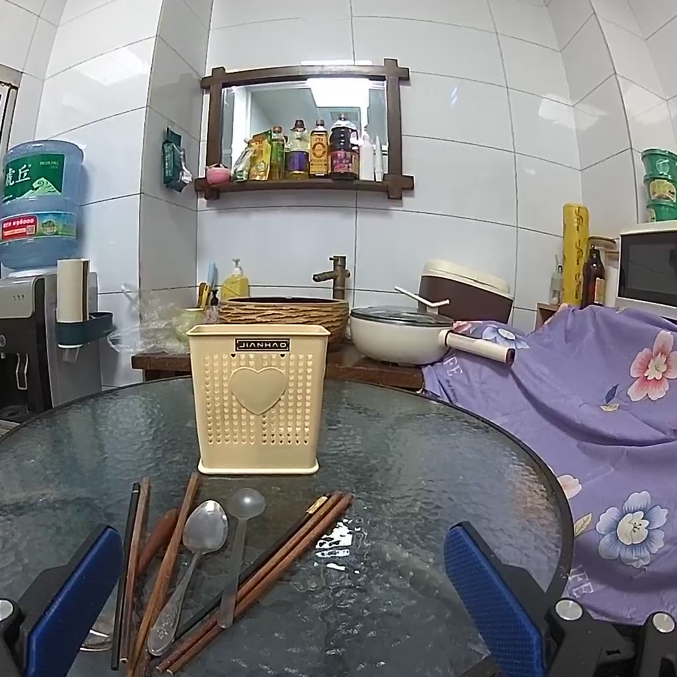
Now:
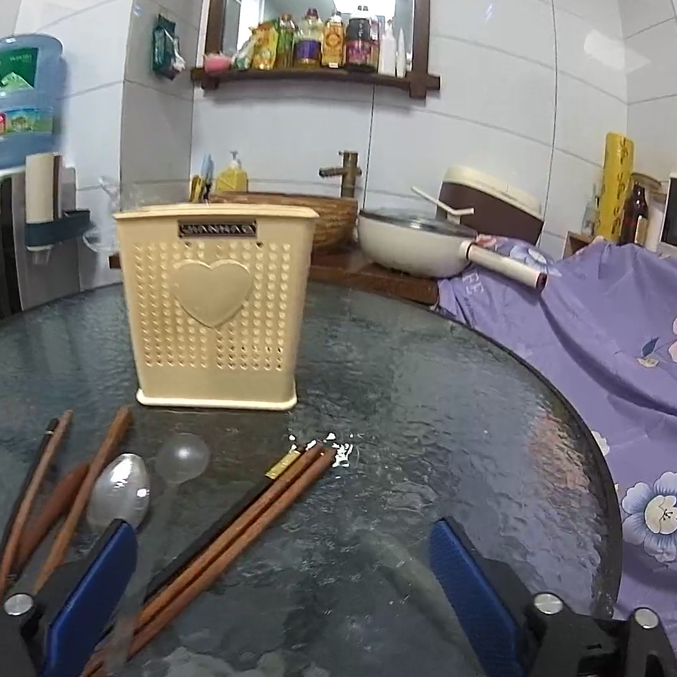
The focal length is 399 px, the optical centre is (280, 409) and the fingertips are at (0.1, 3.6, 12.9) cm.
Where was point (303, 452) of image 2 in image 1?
[330, 497]
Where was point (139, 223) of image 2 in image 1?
[207, 339]
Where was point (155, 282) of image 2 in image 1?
[218, 382]
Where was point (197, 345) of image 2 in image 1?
[247, 428]
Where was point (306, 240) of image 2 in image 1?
[323, 350]
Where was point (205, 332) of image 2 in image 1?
[253, 418]
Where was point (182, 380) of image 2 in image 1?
[235, 454]
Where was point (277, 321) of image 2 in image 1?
[304, 408]
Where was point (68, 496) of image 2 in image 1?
[168, 530]
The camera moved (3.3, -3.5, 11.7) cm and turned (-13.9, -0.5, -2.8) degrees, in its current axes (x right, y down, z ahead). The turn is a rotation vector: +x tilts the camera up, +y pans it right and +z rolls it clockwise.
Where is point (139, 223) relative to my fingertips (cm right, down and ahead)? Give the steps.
Match in image 1: (207, 339)
Lens distortion: too large to triangulate
Depth ≈ 24.1 cm
Right of the camera ≈ -9.7 cm
Down from the camera ≈ -12.8 cm
From the fingertips = (right, down, depth) - fingertips = (-9.7, -12.8, 24.1) - (0.1, 3.6, 12.9) = (-9.8, -16.4, 11.2) cm
Between the fingers? no
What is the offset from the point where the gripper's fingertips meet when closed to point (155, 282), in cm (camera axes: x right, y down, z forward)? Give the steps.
Match in image 1: (218, 382)
Lens distortion: too large to triangulate
Depth ≈ 26.6 cm
Right of the camera ≈ -8.9 cm
Down from the camera ≈ -9.1 cm
From the fingertips = (right, down, depth) - fingertips = (-8.9, -9.1, 26.6) - (0.1, 3.6, 12.9) = (-9.0, -12.7, 13.7) cm
Between the fingers? no
